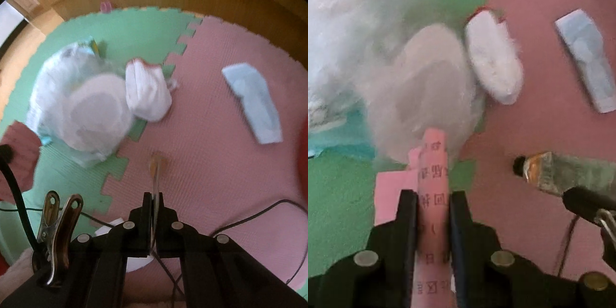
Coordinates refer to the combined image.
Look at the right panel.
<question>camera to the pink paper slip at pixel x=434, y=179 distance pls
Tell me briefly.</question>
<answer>Depth: 11.9 centimetres.</answer>
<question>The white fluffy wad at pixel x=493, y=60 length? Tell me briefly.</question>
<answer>Somewhere around 8.7 centimetres.</answer>
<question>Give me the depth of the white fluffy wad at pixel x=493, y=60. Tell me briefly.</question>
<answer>25.0 centimetres from the camera.</answer>
